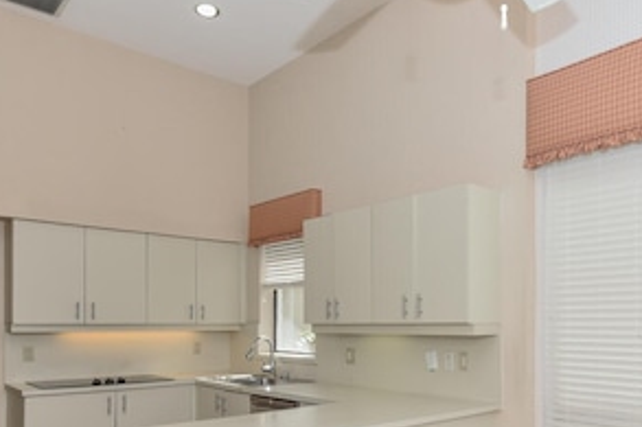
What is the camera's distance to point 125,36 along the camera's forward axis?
4897 millimetres

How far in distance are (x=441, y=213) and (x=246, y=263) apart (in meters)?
2.68

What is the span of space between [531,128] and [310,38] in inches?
84.6

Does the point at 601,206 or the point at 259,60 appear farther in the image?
the point at 259,60

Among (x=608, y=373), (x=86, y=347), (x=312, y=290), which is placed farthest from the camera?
(x=86, y=347)

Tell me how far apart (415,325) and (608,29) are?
5.80 ft

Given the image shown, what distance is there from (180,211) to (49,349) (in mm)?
1476

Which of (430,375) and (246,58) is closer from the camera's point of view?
(430,375)

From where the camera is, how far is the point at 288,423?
2.41 m

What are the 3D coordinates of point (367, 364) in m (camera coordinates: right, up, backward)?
(0.32, -1.04, -3.85)

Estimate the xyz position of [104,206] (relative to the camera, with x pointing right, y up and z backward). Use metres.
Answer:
(-1.61, 0.00, -4.81)

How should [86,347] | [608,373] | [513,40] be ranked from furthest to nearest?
[86,347] → [513,40] → [608,373]

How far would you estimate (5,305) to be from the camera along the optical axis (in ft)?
14.5

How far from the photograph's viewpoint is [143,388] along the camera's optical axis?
4.50 meters

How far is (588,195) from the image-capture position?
9.25ft

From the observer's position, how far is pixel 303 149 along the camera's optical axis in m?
4.82

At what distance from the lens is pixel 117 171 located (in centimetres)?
491

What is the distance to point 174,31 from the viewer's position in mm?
4736

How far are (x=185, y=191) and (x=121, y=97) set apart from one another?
0.83m

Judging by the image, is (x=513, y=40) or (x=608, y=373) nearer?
(x=608, y=373)

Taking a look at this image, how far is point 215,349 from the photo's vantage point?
5434mm

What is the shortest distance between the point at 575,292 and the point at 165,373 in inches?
146

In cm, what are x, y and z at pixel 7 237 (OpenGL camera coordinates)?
(-217, -22, -452)
